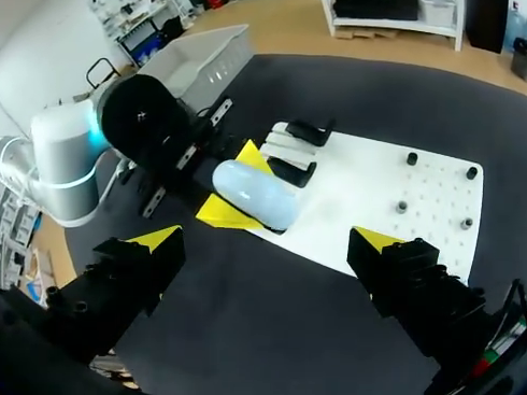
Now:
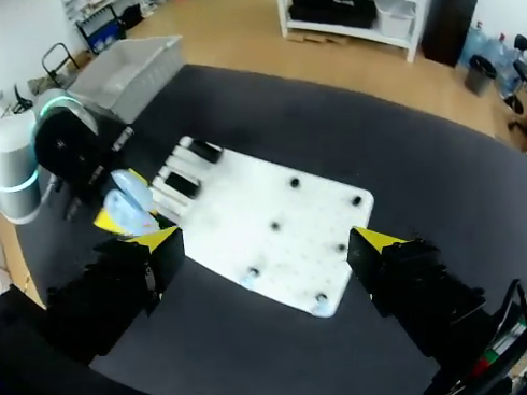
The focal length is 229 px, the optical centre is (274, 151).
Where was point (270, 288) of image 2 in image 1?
hidden
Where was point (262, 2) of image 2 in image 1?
[303, 4]
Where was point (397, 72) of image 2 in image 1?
[449, 60]
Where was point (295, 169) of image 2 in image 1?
[403, 146]
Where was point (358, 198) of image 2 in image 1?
[474, 169]
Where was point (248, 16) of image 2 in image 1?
[293, 18]
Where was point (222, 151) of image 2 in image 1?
[326, 132]
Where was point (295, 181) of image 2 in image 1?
[412, 156]
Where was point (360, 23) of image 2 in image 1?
[405, 14]
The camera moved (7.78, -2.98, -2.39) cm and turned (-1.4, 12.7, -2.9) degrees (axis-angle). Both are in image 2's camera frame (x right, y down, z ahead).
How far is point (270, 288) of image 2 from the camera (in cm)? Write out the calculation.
Same point in image 1: hidden, so can't triangulate
Depth ≈ 21.9 cm
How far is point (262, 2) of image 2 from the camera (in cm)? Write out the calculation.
Same point in image 1: (303, 4)
Lens distortion: too large to triangulate
Depth ≈ 244.6 cm
